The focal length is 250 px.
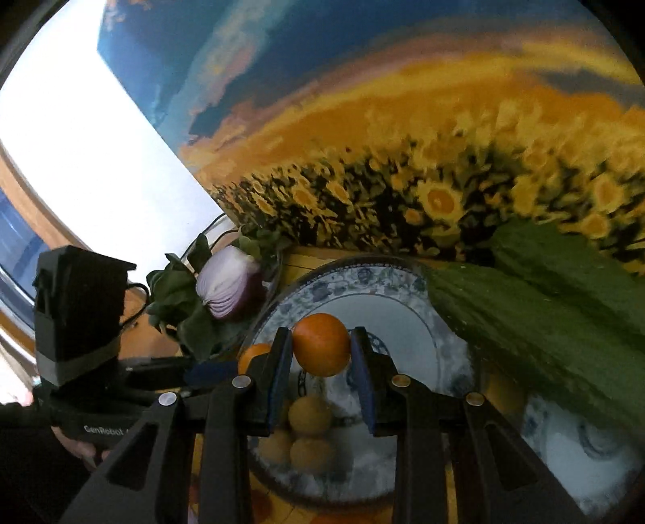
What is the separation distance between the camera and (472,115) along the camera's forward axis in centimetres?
7.9

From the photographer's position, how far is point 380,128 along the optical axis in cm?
11.3

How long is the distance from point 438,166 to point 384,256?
7.8 cm

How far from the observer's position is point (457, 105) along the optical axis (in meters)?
0.08

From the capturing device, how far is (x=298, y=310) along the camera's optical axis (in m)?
0.20

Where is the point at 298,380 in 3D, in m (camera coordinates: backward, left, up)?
(-0.162, 0.017, -0.077)

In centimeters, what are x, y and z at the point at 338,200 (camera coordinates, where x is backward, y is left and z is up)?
(-18.0, -1.2, 5.2)

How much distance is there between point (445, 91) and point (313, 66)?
0.07 metres

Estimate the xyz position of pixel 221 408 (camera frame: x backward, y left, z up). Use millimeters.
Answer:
(-62, 30, -41)

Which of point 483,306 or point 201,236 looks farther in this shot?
point 201,236

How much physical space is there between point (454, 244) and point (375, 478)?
0.15m

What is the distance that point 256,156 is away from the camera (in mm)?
182

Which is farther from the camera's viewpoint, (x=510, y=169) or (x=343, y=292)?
(x=343, y=292)

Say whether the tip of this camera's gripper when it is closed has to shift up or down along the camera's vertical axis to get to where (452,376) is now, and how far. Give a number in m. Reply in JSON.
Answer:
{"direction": "down", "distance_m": 0.019}

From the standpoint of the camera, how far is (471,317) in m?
0.09

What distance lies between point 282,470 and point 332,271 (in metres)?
0.15

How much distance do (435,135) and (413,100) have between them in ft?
0.07

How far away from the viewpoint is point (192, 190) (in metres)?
0.37

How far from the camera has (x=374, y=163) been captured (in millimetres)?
135

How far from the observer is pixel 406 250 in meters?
0.18

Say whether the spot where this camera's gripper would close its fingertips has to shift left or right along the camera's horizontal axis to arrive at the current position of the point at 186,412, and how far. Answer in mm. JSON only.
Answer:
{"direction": "left", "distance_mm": 47}

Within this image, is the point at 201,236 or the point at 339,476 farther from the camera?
the point at 201,236

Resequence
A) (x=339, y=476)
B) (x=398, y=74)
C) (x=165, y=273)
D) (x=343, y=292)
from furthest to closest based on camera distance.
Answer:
(x=165, y=273), (x=343, y=292), (x=339, y=476), (x=398, y=74)

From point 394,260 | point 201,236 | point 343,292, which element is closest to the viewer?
point 394,260

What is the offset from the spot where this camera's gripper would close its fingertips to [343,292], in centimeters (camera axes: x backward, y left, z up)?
(-6.0, -1.4, 2.0)

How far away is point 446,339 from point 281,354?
0.09m

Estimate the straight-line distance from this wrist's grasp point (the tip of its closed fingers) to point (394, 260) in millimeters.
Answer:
76
